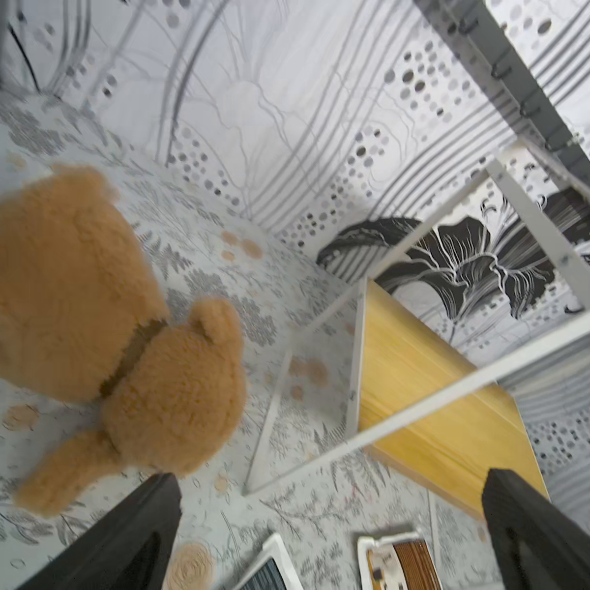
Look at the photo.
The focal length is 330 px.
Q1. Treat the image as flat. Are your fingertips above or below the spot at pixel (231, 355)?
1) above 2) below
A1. 2

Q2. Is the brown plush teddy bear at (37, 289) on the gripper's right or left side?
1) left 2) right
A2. 1

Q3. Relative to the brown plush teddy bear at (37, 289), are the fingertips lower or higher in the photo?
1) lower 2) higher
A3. 1

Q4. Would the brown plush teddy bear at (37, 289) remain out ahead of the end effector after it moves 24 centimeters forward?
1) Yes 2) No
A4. 2

